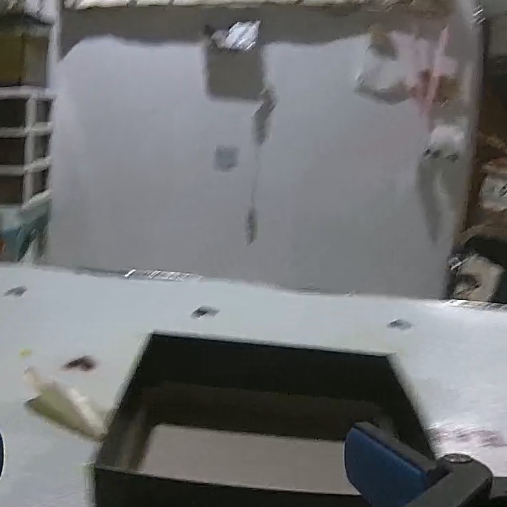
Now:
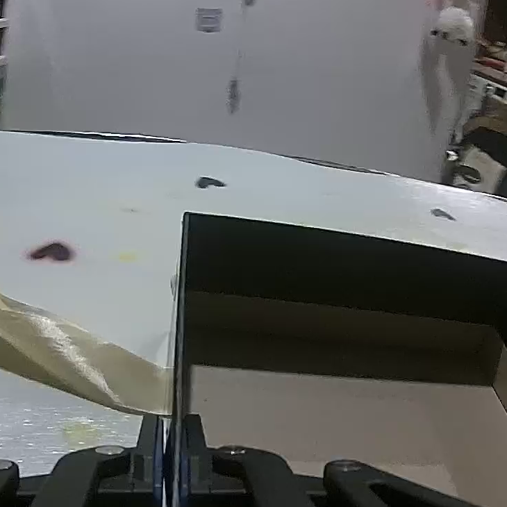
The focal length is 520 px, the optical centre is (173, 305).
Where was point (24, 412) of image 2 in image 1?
[54, 458]
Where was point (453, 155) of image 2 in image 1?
[456, 264]
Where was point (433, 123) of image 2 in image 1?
[433, 237]
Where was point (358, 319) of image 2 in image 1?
[276, 405]
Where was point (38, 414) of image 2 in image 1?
[63, 459]
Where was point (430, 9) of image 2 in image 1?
[423, 130]
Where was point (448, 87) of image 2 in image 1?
[445, 201]
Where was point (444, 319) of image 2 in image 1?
[342, 402]
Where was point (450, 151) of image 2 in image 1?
[453, 260]
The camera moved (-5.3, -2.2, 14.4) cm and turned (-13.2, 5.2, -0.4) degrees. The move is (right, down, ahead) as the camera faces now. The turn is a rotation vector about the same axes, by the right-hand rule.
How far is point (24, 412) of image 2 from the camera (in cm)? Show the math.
Same point in image 1: (54, 458)
Lens distortion: too large to triangulate
Depth ≈ 22.2 cm
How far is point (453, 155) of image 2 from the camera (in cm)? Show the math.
Same point in image 1: (456, 264)
Lens distortion: too large to triangulate
Depth ≈ 116.4 cm
